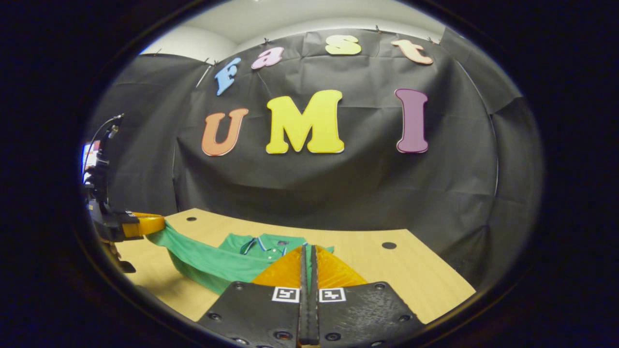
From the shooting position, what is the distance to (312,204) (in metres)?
0.658

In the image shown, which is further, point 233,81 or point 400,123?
point 233,81

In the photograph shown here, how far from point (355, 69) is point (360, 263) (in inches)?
34.69

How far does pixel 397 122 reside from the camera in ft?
1.618

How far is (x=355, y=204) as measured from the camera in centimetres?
61.4

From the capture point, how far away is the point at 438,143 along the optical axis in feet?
1.492

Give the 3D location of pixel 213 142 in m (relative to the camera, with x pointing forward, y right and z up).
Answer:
(0.734, -0.555, 0.229)

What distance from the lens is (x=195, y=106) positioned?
76.1 centimetres

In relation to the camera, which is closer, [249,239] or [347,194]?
[249,239]

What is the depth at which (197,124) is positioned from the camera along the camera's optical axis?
75.5 cm

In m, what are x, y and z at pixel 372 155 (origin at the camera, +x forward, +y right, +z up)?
(0.556, 0.235, 0.097)

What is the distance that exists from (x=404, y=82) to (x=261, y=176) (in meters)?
0.826

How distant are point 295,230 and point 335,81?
0.773m

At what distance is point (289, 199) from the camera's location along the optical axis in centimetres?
67.5

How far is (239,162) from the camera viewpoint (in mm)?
706

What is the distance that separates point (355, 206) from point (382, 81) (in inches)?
25.09

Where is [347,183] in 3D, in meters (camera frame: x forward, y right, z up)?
(0.607, 0.149, -0.024)

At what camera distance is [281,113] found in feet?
2.143

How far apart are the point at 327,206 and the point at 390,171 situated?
31.1 centimetres

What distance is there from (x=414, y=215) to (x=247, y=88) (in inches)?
44.93

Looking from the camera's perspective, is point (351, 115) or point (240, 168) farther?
point (240, 168)

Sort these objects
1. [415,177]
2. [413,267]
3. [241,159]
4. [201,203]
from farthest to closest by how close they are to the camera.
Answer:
[201,203], [241,159], [415,177], [413,267]

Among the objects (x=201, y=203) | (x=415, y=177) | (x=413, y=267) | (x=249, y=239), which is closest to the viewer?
(x=413, y=267)
